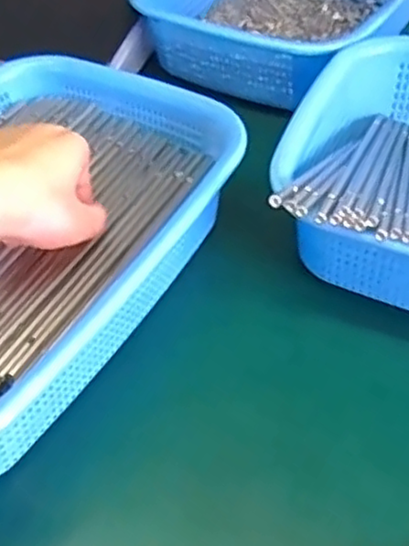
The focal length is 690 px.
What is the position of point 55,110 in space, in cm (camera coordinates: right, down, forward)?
(-10.7, -11.7, 49.0)

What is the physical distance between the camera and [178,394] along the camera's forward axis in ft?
1.282

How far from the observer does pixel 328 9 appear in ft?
2.102

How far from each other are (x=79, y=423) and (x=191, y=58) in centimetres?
33.1

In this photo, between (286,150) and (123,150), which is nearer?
(286,150)

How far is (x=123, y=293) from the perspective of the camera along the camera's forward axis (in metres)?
0.343

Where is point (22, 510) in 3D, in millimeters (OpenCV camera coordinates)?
(-89, 116, 342)

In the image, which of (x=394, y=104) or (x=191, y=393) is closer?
(x=191, y=393)

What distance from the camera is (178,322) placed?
42.2cm

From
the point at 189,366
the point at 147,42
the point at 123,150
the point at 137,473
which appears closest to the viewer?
the point at 137,473

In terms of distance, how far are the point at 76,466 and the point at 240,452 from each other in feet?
0.279

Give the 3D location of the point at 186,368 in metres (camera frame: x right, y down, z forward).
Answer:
(-0.011, 0.054, 0.403)

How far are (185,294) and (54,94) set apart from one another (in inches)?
7.03

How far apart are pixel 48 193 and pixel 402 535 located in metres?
0.232

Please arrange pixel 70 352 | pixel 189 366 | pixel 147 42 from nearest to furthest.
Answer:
pixel 70 352 < pixel 189 366 < pixel 147 42

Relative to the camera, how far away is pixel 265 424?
1.254 ft

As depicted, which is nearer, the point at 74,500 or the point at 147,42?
the point at 74,500

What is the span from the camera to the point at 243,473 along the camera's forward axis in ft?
1.182

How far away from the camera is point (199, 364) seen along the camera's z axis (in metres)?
0.406

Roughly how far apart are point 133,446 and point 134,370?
1.81 inches

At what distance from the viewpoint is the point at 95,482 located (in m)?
0.353

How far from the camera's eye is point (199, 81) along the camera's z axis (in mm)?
588

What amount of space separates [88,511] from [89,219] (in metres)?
0.149
